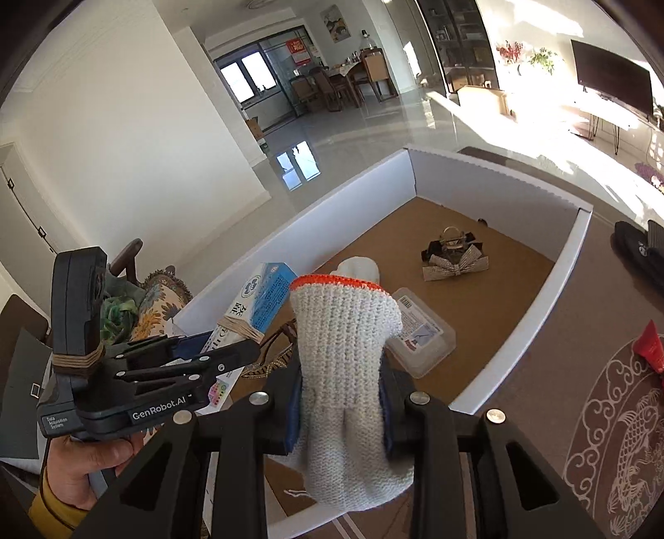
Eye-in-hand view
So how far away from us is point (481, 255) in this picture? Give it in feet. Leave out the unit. 0.9
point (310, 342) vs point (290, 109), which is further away point (290, 109)
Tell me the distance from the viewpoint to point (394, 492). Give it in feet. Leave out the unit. 0.2
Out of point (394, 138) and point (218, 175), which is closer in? point (218, 175)
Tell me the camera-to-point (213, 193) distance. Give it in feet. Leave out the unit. 5.7
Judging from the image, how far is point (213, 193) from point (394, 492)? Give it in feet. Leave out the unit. 6.8
